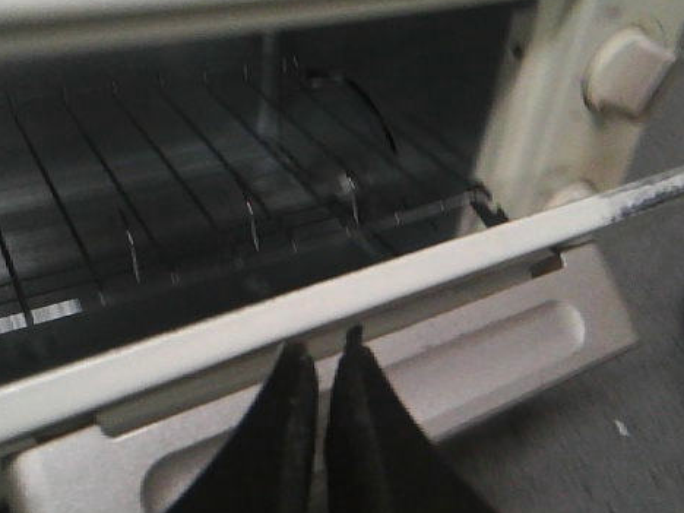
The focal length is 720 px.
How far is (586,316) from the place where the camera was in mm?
226

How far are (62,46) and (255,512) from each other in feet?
0.48

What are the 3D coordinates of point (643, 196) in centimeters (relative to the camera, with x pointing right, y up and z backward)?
(9.3, 1.9, -22.5)

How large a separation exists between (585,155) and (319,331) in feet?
0.60

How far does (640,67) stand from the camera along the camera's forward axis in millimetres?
279

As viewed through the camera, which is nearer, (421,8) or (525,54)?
(421,8)

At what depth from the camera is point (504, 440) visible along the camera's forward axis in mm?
312

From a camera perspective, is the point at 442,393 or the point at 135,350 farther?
the point at 442,393

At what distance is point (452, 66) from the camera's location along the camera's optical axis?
0.33m

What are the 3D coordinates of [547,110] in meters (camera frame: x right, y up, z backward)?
(0.082, 0.059, -0.288)

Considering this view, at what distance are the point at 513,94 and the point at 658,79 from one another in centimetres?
5.4

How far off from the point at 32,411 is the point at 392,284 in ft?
0.28

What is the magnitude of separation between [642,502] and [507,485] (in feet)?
0.18

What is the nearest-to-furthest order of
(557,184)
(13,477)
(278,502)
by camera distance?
(278,502) < (13,477) < (557,184)

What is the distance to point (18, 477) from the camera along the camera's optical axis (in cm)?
14.7

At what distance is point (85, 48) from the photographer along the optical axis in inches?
7.12

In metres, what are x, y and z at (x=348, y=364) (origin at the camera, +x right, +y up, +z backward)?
(0.001, -0.016, -0.107)

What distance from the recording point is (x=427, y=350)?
0.648 feet

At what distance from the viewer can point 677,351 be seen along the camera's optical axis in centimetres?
36.3

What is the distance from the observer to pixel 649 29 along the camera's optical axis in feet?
0.92

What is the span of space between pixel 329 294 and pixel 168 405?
4.6 cm

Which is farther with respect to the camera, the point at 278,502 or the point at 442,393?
the point at 442,393

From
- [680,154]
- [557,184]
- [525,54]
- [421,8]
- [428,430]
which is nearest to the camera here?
[428,430]
